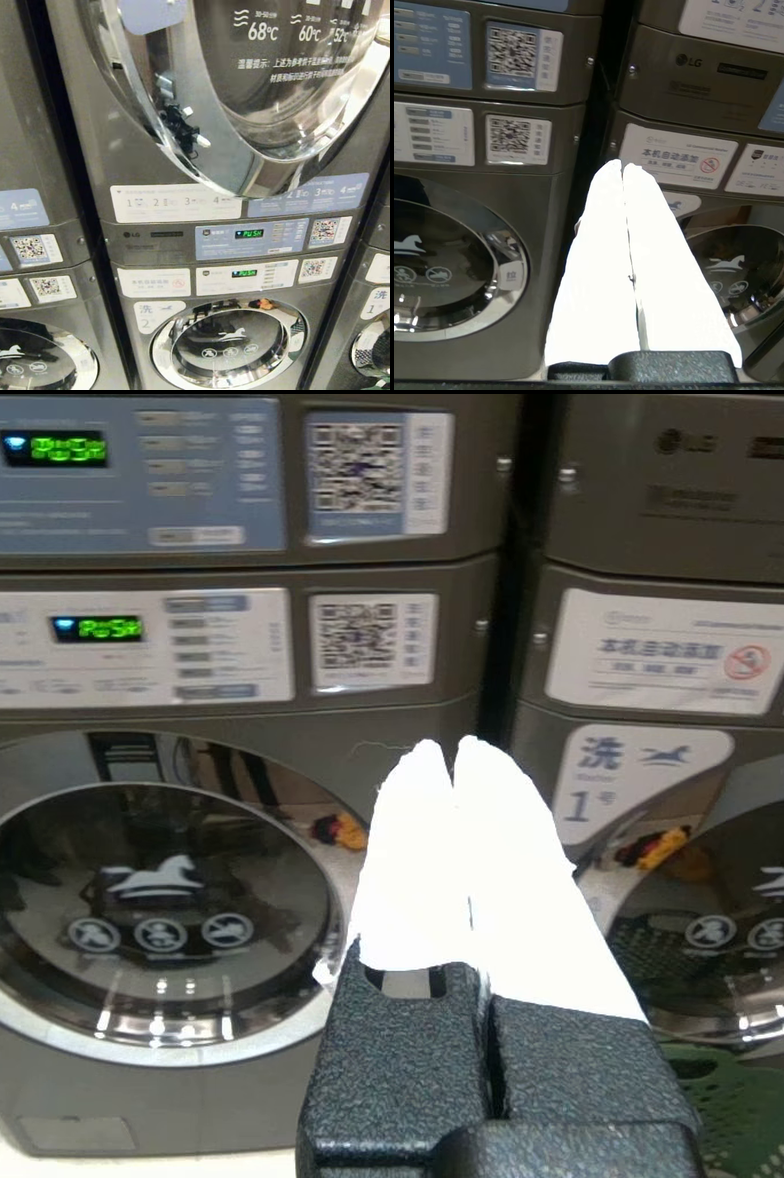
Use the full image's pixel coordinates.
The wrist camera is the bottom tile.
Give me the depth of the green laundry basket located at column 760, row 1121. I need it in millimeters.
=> ~1047 mm
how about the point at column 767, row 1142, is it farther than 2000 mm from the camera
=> no
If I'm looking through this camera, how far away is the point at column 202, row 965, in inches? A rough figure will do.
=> ~34 in
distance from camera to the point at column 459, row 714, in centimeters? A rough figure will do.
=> ~69 cm
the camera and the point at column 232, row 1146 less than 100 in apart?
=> yes
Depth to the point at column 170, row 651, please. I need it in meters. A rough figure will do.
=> ~0.60 m
